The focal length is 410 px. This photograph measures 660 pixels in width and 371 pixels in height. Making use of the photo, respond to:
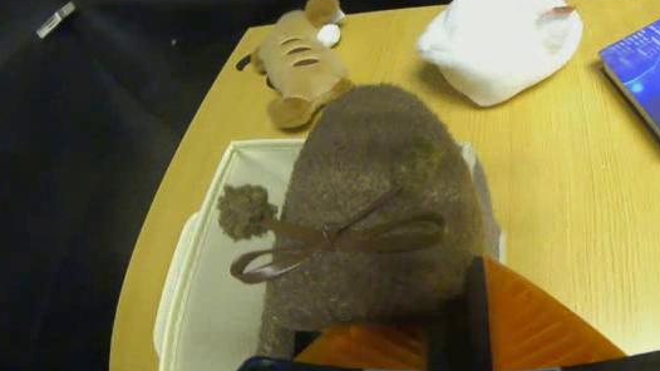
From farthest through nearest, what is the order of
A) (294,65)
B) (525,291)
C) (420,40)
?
(294,65), (420,40), (525,291)

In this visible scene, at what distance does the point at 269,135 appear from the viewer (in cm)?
56.0

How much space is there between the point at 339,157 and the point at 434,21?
347 mm

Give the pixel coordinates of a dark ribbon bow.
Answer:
[338, 238]

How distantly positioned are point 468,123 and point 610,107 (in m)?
0.17

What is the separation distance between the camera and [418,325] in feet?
0.37

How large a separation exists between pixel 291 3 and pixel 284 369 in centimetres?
75.5

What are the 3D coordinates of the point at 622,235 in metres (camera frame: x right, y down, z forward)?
(0.260, 0.068, 0.310)

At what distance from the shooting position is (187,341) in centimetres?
27.0

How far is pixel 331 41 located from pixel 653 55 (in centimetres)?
44.3

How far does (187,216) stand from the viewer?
0.55 meters

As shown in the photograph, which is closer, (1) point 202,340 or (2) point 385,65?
(1) point 202,340

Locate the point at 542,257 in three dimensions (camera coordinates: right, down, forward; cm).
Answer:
(18.6, 8.4, 33.8)

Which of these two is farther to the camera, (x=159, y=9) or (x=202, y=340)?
(x=159, y=9)

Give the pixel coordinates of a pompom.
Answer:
[246,211]

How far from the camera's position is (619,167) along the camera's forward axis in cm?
34.0

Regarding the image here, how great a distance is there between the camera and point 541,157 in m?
0.39

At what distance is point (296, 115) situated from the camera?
49.5 cm

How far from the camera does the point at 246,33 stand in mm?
753

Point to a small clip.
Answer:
(54, 20)
